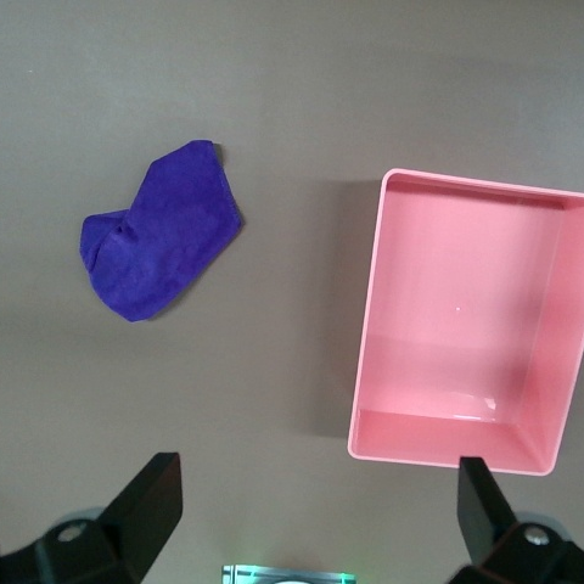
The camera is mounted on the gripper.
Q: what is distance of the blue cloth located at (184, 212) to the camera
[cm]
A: 54.5 cm
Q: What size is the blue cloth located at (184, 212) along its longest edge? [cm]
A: 20.4 cm
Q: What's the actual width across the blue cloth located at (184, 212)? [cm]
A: 10.9 cm
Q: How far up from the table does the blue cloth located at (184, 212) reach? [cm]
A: 3.9 cm
